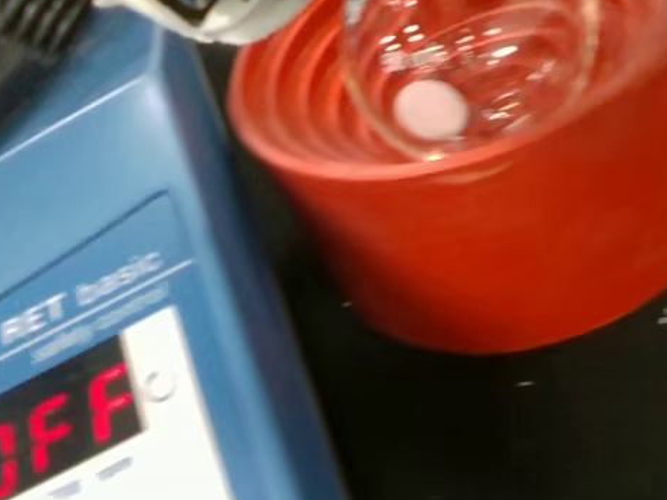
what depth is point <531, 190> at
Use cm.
13.8
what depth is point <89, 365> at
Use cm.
13.0
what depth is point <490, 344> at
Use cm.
16.6
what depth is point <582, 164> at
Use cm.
13.7
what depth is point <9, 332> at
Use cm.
13.8
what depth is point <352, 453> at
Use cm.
16.7
